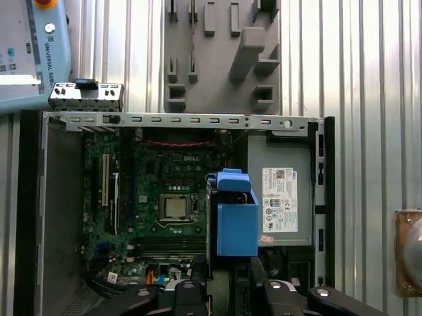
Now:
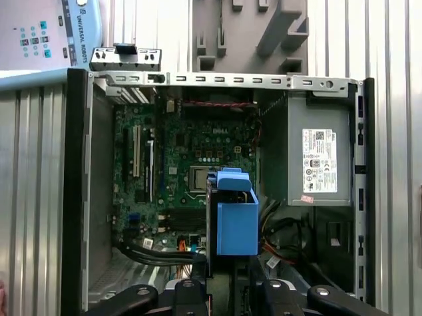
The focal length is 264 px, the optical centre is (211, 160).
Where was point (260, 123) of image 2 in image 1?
[231, 151]
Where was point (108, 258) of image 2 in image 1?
[77, 287]
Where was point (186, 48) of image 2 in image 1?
[157, 74]
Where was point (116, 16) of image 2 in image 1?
[87, 41]
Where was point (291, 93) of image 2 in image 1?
[251, 131]
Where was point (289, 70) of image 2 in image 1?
[262, 97]
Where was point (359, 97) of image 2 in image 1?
[320, 136]
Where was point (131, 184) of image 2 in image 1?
[101, 213]
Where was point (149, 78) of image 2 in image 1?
[104, 118]
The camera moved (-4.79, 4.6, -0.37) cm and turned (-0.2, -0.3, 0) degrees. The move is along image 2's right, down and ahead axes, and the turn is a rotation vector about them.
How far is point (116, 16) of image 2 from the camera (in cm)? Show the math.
Same point in image 1: (87, 41)
Lens distortion: small
With the camera's turn undone = (87, 41) rotated by (0.2, 0.3, 0) degrees = (88, 40)
Parallax in x = 88 − 116 = -28 px
Pixels from centre = 88 − 211 = -123 px
Depth = (focal length × move right − pixels from centre × move ahead) / parallax = (264 × (-4.79) − (-123) × (-0.37)) / (-28) = (-1264.56 − 45.51) / (-28) = -1310.07 / (-28) = 46.8 cm
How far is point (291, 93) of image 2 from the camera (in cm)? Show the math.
Same point in image 1: (251, 131)
Lens distortion: small
With the camera's turn undone = (251, 131) rotated by (0.2, 0.3, 0) degrees = (252, 130)
Parallax in x = 252 − 291 = -39 px
Pixels from centre = 252 − 211 = 41 px
Depth = (focal length × move right − pixels from centre × move ahead) / parallax = (264 × (-4.79) − 41 × (-0.37)) / (-39) = (-1264.56 − (-15.17)) / (-39) = -1249.39 / (-39) = 32.0 cm
